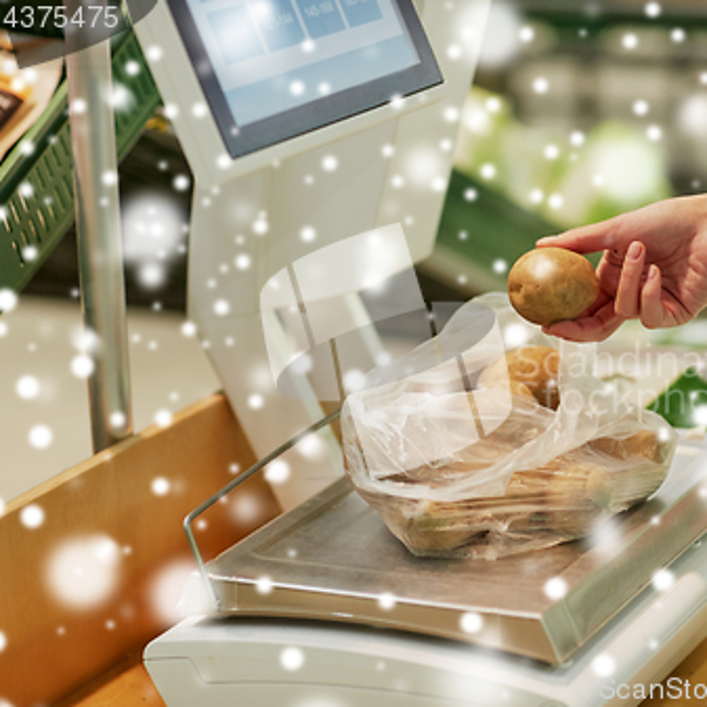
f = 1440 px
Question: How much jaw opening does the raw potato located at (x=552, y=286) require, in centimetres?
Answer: 6.1

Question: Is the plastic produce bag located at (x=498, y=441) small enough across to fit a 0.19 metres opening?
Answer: no

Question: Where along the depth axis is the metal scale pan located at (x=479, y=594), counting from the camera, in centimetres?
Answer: 95.2

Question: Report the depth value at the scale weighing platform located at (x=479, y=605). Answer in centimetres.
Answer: 93.8

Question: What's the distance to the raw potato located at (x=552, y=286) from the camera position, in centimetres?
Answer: 101.3

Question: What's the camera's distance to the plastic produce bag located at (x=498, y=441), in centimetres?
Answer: 101.5

